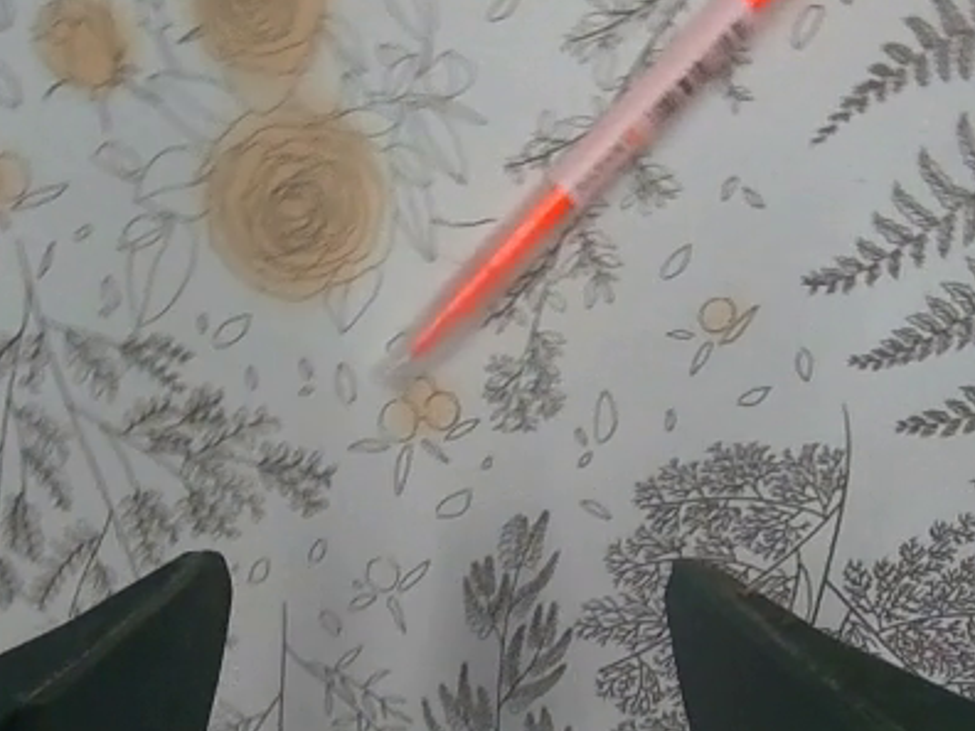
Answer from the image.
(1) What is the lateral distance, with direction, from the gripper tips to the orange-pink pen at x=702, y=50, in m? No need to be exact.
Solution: The lateral offset of the orange-pink pen at x=702, y=50 from the gripper fingertips is 0.05 m to the right.
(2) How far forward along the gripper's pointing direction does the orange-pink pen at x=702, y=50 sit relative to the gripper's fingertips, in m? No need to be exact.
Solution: In the pointing direction, the distance still to close between the jaws and the orange-pink pen at x=702, y=50 is 0.10 m.
